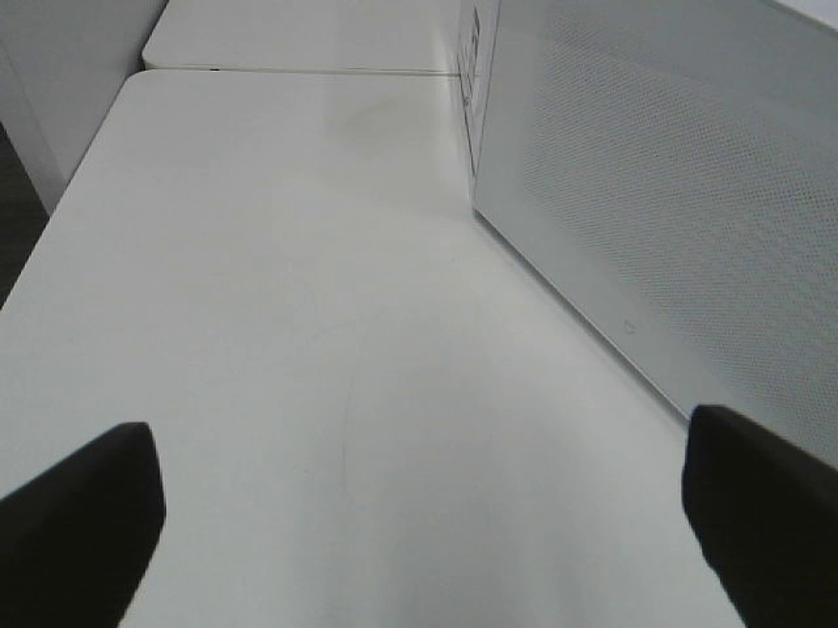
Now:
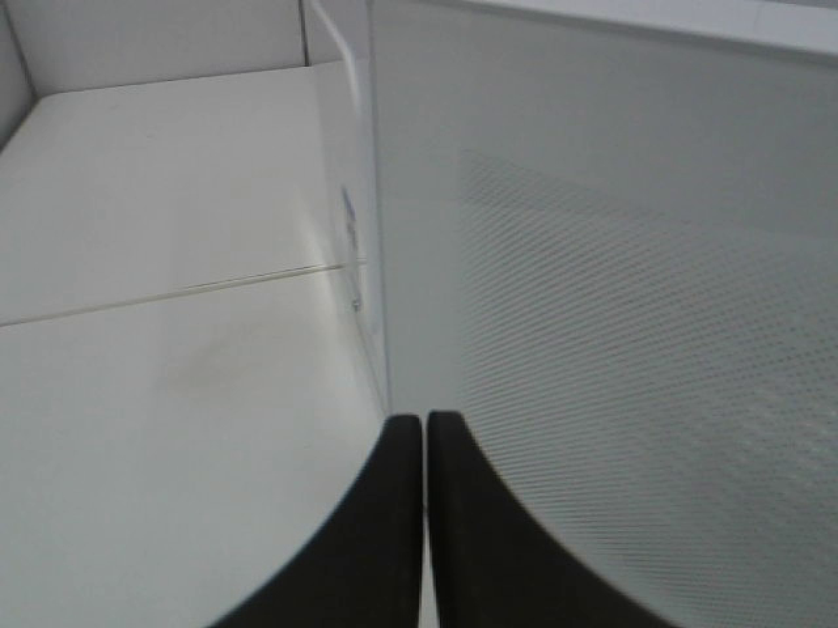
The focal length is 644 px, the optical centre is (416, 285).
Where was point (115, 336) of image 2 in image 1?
[297, 94]
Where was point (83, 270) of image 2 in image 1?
[273, 43]
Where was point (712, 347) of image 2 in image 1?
[647, 115]
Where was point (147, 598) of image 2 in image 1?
[318, 237]
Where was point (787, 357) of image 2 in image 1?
[675, 120]
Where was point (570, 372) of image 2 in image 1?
[581, 130]
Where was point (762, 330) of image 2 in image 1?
[667, 105]
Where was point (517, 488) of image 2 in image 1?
[542, 208]
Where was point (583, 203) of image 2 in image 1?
[604, 29]
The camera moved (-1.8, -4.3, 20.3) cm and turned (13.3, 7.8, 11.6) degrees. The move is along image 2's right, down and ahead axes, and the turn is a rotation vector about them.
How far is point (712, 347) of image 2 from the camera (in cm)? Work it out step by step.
Same point in image 1: (647, 115)
Lens distortion: small
Without the rotation = (647, 115) rotated by (-13.3, -7.8, -11.6) degrees = (524, 240)
Shift in x = 524 − 712 = -188 px
Pixels from centre = 524 − 416 = 108 px
Depth = (focal length × move right − pixels from centre × move ahead) ÷ shift = (644 × (-1.8) − 108 × 20.3) ÷ (-188) = (-1159.2 − 2192.4) ÷ (-188) = -3351.6 ÷ (-188) = 17.8 cm
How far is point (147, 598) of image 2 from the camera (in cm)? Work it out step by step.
Same point in image 1: (318, 237)
Lens distortion: small
Without the rotation = (318, 237) rotated by (-13.3, -7.8, -11.6) degrees = (231, 419)
Shift in y = 419 − 598 = -179 px
Pixels from centre = 419 − 285 = 134 px
Depth = (focal length × move down − pixels from centre × move ahead) ÷ shift = (644 × (-4.3) − 134 × 20.3) ÷ (-179) = (-2769.2 − 2720.2) ÷ (-179) = -5489.4 ÷ (-179) = 30.7 cm
